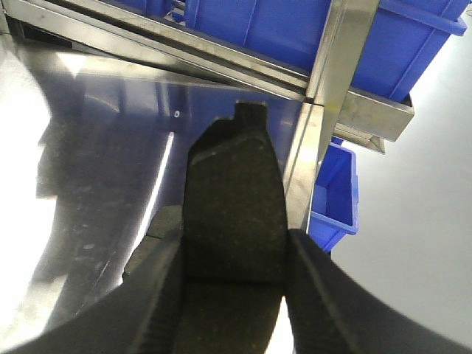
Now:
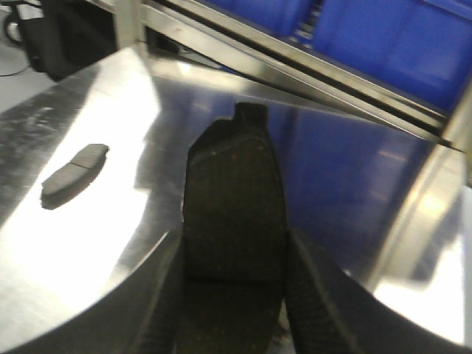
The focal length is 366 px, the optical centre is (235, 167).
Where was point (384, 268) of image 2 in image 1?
hidden
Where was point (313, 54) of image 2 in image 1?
[185, 30]
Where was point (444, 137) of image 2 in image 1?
[307, 95]
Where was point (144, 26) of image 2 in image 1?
[6, 17]
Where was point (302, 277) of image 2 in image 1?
on the gripper
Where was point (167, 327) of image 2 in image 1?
on the gripper
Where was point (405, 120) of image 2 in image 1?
[274, 84]
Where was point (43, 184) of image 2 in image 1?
out of view
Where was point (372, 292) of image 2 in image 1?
hidden
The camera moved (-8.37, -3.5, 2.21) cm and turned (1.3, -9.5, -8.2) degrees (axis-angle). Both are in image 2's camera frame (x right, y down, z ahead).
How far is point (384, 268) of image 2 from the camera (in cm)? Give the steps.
In image 1: hidden, so can't triangulate
Depth by eye ≈ 38.3 cm
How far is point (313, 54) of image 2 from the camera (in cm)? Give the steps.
In image 1: (185, 30)
Lens distortion: small
Without the rotation = (185, 30) rotated by (-1.3, 9.5, 8.2) degrees = (265, 39)
Parallax in x = 265 - 313 = -48 px
Pixels from centre = 265 - 235 = 30 px
Depth = (focal length · move right - pixels from centre · move ahead) / parallax = (366 · (-8.37) - 30 · 2.21) / (-48) = (-3063.42 - 66.3) / (-48) = -3129.72 / (-48) = 65.2 cm
